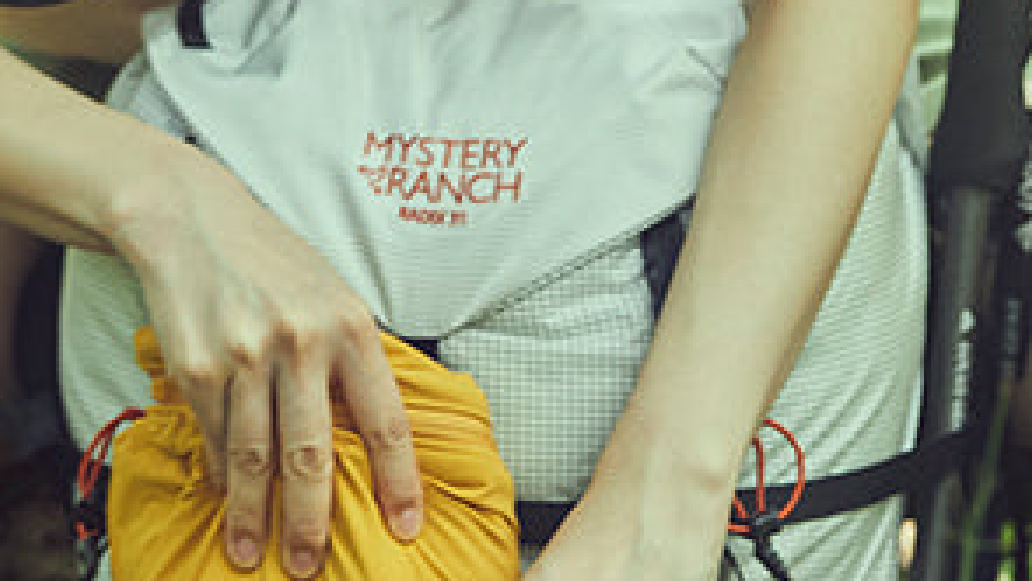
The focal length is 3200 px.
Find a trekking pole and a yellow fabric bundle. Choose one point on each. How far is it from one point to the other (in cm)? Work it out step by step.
Trekking pole: at (970, 288), depth ≈ 126.4 cm
Yellow fabric bundle: at (362, 568), depth ≈ 113.2 cm
Difference across the image ≈ 25.9 cm
Depth difference = 126.4 - 113.2 = 13.2 cm
Total distance = sqrt(difference across the image^2 + depth difference^2) = sqrt(25.9^2 + 13.2^2) = 29.1 cm
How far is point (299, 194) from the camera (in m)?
1.185
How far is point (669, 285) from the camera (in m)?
1.177
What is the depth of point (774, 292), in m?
1.162
